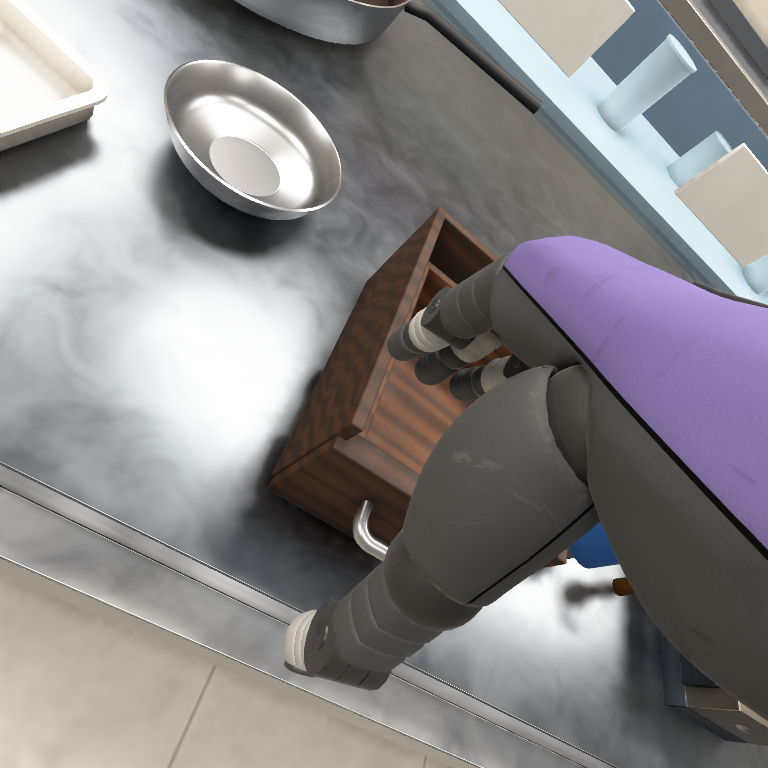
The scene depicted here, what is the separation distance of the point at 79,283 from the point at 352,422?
245 millimetres

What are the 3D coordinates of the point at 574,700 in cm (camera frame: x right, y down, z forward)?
(18.7, 31.1, 49.2)

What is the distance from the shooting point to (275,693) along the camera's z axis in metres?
1.122

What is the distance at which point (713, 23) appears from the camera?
7.501 feet

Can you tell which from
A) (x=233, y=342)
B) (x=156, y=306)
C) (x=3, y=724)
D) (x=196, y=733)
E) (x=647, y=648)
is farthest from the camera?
(x=196, y=733)

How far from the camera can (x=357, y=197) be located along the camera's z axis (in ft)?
2.025

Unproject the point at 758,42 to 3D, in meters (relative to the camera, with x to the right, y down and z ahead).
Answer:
(1.699, -1.549, 2.276)

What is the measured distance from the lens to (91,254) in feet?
1.301

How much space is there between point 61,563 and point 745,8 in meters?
3.227

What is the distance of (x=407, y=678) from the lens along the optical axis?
44.9cm

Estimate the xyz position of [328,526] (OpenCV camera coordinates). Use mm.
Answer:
(-46, 119, 418)

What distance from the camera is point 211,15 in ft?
1.964

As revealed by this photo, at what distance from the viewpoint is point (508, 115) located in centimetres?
99.5

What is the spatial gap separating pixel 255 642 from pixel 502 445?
1.279 feet

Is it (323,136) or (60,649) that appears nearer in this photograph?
(323,136)

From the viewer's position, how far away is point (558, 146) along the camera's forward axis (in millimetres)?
1084

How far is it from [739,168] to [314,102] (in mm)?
890

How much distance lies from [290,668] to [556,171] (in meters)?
1.088

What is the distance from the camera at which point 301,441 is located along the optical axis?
38.7cm

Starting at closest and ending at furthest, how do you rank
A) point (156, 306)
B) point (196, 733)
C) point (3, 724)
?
point (156, 306) < point (3, 724) < point (196, 733)

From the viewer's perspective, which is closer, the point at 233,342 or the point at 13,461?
the point at 13,461

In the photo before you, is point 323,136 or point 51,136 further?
point 323,136

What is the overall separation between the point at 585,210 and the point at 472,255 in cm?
66.6
